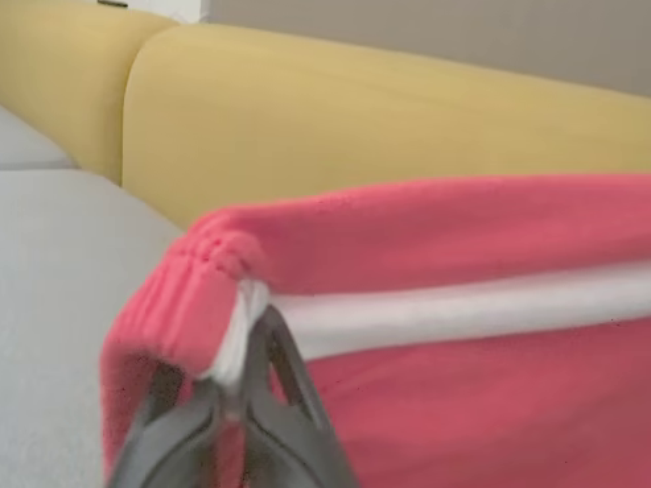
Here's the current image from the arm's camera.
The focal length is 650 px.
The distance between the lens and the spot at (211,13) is 1.67 meters.
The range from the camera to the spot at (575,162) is 0.67 meters.
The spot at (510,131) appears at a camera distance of 0.73 meters.
